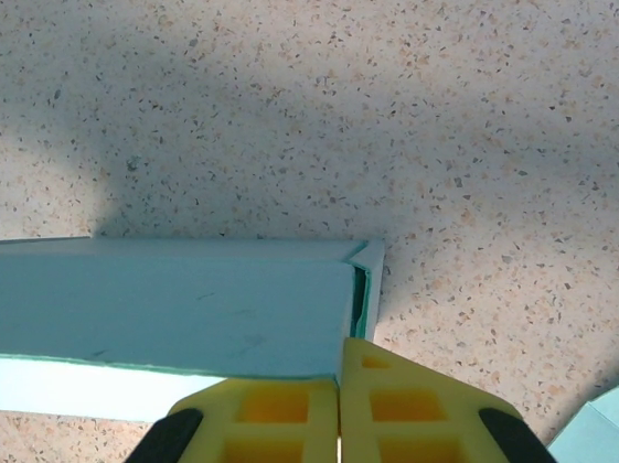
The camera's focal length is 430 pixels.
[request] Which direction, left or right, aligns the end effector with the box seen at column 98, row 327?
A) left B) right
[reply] A) left
